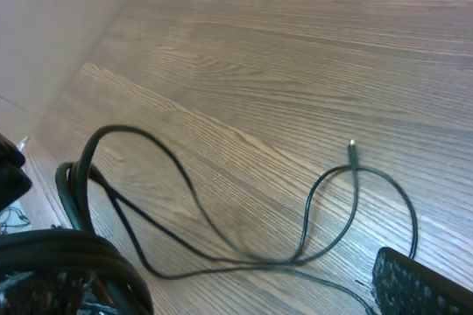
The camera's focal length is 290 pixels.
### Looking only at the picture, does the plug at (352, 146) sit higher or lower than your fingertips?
Higher

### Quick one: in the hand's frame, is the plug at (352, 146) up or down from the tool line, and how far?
0.081 meters down

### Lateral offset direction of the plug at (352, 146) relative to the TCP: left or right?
Right

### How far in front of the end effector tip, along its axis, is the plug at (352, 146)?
0.295 meters

